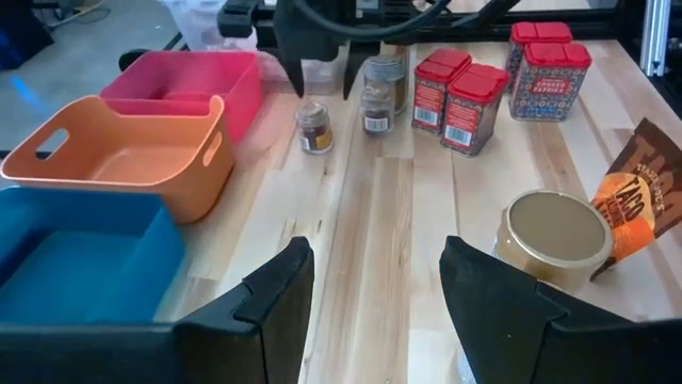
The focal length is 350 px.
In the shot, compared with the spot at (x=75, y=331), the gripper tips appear higher.
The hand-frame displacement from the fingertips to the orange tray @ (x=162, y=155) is 25.0 centimetres to the left, 4.9 centimetres down and 34.6 centimetres forward.
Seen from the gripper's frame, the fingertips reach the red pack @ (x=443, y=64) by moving 10.5 centimetres to the right, 6.2 centimetres up and 33.2 centimetres forward.
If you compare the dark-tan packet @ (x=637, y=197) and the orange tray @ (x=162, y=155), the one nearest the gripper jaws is the dark-tan packet.
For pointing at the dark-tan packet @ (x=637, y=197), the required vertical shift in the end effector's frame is down.
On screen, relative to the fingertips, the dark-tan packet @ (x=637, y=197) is higher.
